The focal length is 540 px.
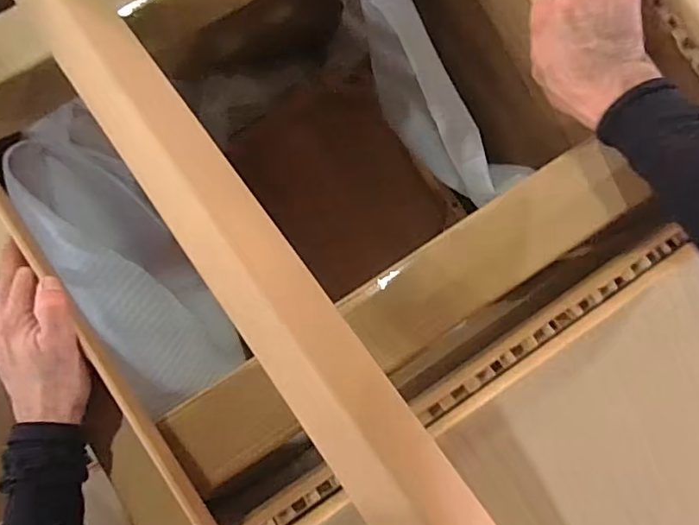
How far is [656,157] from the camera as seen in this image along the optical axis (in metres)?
0.394

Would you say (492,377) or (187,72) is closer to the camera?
(492,377)

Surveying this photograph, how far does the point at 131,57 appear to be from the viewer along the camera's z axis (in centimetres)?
47.0

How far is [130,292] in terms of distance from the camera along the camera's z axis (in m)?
0.542

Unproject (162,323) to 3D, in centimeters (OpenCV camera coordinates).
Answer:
(-19.3, 6.3, 55.9)

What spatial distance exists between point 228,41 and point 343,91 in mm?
216

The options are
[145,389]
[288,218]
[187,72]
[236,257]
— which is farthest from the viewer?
[288,218]

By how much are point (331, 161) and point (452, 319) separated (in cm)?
55.0

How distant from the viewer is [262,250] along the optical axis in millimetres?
421

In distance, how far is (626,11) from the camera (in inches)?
17.13

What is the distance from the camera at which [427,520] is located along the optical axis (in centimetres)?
36.3

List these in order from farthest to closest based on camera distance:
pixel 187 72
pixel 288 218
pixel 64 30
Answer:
pixel 288 218
pixel 187 72
pixel 64 30

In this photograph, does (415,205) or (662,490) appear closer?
(662,490)

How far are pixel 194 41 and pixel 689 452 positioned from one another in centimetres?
77.0

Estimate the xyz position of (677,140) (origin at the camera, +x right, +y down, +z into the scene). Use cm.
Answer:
(23.1, -8.6, 37.9)

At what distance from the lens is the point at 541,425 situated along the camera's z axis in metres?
0.428

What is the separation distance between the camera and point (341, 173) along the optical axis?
3.244 feet

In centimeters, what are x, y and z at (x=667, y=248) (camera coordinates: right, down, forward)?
(26.6, -1.2, 44.9)

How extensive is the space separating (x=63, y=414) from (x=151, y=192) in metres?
0.184

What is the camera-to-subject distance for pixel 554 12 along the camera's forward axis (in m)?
0.442

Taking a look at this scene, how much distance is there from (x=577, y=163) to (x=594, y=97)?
7.9cm

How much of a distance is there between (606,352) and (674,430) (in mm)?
114

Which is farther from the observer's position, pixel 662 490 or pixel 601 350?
pixel 662 490
